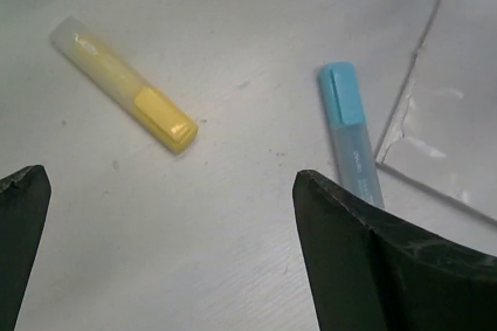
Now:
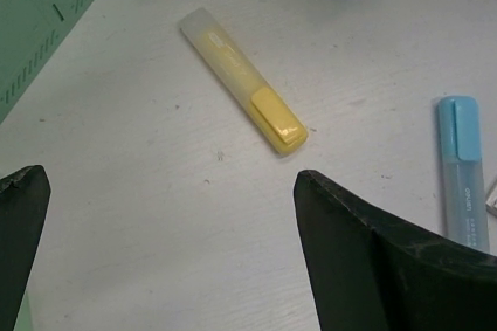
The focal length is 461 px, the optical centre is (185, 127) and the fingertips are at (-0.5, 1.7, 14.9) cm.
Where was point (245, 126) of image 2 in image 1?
[135, 130]
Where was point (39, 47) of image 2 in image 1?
out of view
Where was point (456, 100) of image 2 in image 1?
[334, 67]
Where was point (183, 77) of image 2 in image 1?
[63, 92]
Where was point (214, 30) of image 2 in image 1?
[86, 38]
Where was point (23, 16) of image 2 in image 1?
out of view
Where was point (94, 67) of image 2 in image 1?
out of view
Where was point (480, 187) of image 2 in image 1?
[367, 147]
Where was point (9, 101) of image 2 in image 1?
out of view
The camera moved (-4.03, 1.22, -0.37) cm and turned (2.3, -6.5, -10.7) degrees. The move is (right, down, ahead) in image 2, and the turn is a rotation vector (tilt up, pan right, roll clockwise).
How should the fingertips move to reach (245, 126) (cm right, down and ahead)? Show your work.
Same point in image 1: (135, 130)
Lens distortion: small
Corrected for the turn = (135, 130) rotated by (-2.3, 6.5, 10.7) degrees = (186, 144)
Shift in x = 186 - 245 = -59 px
Pixels from centre = 186 - 185 = 1 px
Depth = (focal length * move right - pixels from centre * move ahead) / shift = (461 * (-4.03) - 1 * (-0.37)) / (-59) = (-1857.83 - (-0.37)) / (-59) = -1857.46 / (-59) = 31.5 cm
Right of the camera = (x - centre x) * depth / focal length = (245 - 185) * 31.5 / 461 = 4.1 cm
Down from the camera = (y - centre y) * depth / focal length = (126 - 127) * 31.5 / 461 = -0.1 cm
From the fingertips = (right, down, depth) - fingertips = (4.1, -0.1, 31.5) - (-0.5, 1.7, 14.9) = (4.6, -1.8, 16.6) cm
Is that point where the fingertips would close? no
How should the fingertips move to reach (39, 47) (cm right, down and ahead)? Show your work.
Same point in image 1: out of view, so can't triangulate
Estimated depth: about 31.0 cm
Right of the camera = (x - centre x) * depth / focal length = (39 - 185) * 31.0 / 461 = -9.8 cm
Down from the camera = (y - centre y) * depth / focal length = (47 - 127) * 31.0 / 461 = -5.4 cm
From the fingertips = (right, down, depth) - fingertips = (-9.8, -5.4, 31.0) - (-0.5, 1.7, 14.9) = (-9.3, -7.1, 16.1) cm
Is that point where the fingertips would close? no
